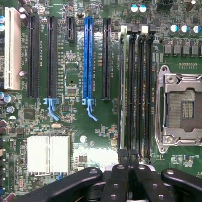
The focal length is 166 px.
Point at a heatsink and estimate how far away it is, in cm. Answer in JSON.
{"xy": [48, 154], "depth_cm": 18.0}
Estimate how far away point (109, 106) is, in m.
0.192
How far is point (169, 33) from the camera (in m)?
0.192
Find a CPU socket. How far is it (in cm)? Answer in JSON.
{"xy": [187, 109], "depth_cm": 19.3}
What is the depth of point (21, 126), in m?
0.188
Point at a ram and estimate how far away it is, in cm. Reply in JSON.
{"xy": [122, 92], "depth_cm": 18.8}
